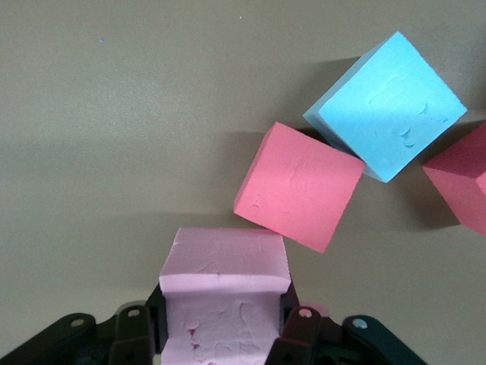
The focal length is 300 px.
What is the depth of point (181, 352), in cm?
13.2
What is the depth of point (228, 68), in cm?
22.2
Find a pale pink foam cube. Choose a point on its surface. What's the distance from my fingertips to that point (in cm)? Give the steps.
Where the fingertips would meet: at (227, 297), depth: about 16.4 cm
Pale pink foam cube: at (225, 277), depth: about 12.8 cm
Ahead = object depth - fingertip depth = 12.8 - 16.4 = -3.6 cm
Right of the fingertips: about 0.1 cm
Down from the fingertips: about -2.2 cm
Distance = sqrt(ahead^2 + right^2 + down^2) = sqrt((-3.6)^2 + 0.1^2 + (-2.2)^2) = 4.2 cm
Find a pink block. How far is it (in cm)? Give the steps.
Pixel: (299, 184)
Opposite edges: (251, 165), (344, 208)
Size in pixels = sqrt((344 - 251)^2 + (208 - 165)^2) = 102 px
Actual size: about 6.2 cm
Depth = focal length * actual size / size in pixels = 300 * 6.2 / 102 = 18.2 cm
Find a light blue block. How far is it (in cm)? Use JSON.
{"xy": [390, 106], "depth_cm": 16.6}
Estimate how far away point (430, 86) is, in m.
0.163
